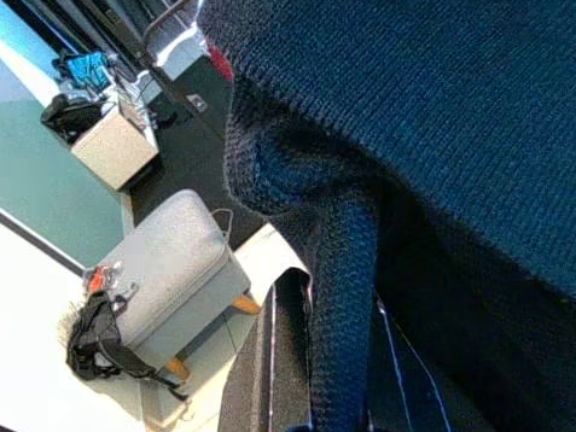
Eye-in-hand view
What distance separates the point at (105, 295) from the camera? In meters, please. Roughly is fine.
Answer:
1.29 m.
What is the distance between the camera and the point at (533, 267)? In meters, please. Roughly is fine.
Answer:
0.07 m.
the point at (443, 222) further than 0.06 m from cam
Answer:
Yep.
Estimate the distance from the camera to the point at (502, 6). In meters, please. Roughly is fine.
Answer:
0.07 m.
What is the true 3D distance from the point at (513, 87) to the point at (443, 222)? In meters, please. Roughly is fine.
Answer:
0.02 m.
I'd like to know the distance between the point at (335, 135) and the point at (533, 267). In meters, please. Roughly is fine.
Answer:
0.03 m.
